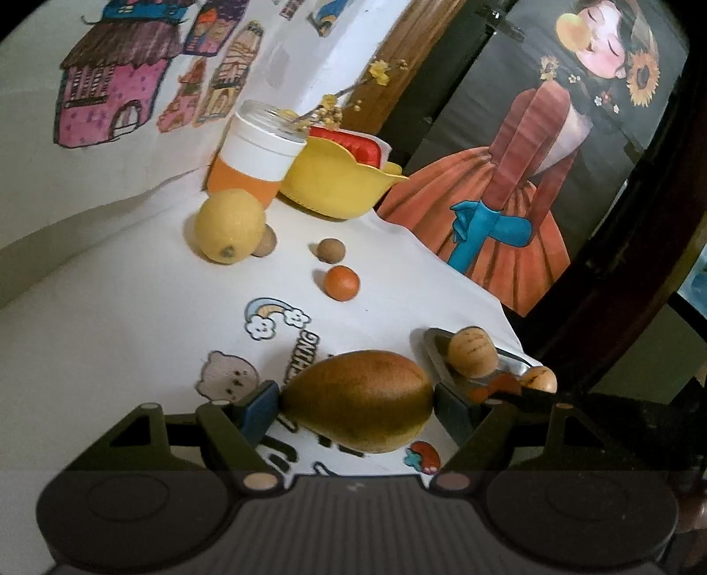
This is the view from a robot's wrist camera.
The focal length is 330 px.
Operator: Quick one: depth of the spot at [289, 323]?
Robot: approx. 0.230 metres
Operator: Where along the depth axis is the spot at [444, 214], counting from the camera?
Robot: approx. 0.816 metres
Operator: Of the spot at [251, 523] and the white printed tablecloth located at [132, 332], which lies nearer to the camera?
Robot: the spot at [251, 523]
Operator: Out of the brown-gold pear located at [359, 400] and the spot at [324, 110], which one is the farther away?
Robot: the spot at [324, 110]
Operator: Is the spot at [263, 201] at less than 0.2 metres from the camera?
Robot: nope
